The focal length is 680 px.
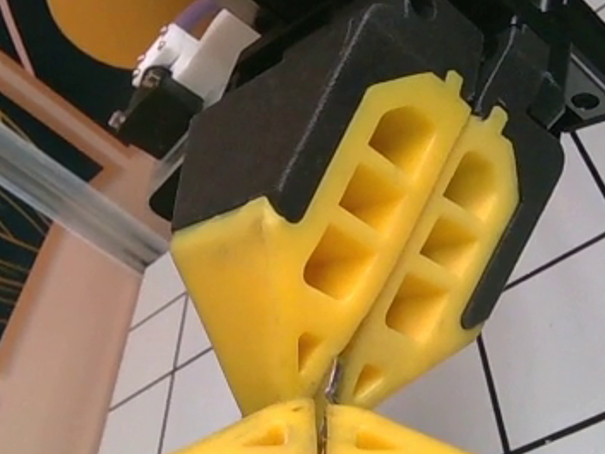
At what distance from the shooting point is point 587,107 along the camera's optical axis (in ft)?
0.50

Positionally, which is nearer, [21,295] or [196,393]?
[196,393]

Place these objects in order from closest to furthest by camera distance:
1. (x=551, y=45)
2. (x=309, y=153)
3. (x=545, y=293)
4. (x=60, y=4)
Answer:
1. (x=309, y=153)
2. (x=551, y=45)
3. (x=545, y=293)
4. (x=60, y=4)

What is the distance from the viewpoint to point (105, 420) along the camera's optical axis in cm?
71.8

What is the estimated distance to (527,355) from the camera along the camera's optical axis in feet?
1.22

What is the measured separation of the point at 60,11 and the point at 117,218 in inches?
10.41

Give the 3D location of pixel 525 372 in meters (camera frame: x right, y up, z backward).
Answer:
(0.119, -0.078, -0.365)

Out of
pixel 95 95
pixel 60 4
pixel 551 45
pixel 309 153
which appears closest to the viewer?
pixel 309 153

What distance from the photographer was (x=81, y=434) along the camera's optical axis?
26.96 inches

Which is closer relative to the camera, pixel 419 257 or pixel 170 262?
pixel 419 257

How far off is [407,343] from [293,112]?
0.145 ft

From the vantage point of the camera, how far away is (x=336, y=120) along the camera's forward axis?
0.10 metres

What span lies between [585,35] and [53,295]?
70.6 cm

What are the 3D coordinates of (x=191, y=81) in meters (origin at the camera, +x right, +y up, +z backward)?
(-0.032, 0.042, -0.192)

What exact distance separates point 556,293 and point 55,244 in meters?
0.59

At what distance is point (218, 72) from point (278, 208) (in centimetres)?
10.2

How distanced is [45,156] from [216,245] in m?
0.74

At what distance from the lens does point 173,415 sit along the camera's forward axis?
23.18 inches

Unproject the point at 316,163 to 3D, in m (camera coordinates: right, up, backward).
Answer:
(0.002, 0.010, -0.103)

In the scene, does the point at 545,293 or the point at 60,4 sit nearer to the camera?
the point at 545,293

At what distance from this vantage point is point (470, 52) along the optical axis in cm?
11.7

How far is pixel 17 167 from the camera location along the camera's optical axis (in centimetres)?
77.8

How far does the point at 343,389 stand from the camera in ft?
0.37
